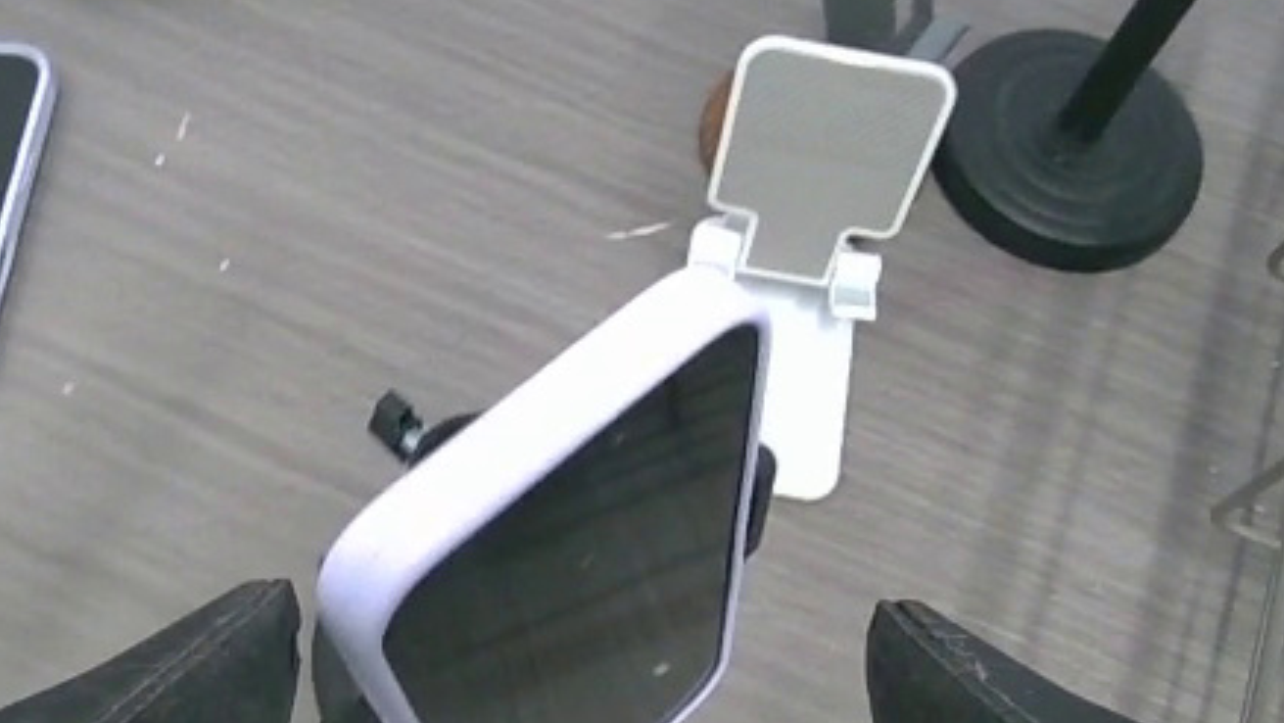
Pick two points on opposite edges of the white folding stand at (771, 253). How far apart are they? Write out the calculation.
Physical size ≈ 6.7 cm
Edge pixels: (693, 230), (876, 285)
Size in pixels = √((876 - 693)² + (285 - 230)²) = 191 px
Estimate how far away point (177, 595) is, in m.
0.386
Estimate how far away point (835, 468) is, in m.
0.410
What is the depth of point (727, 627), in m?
0.252
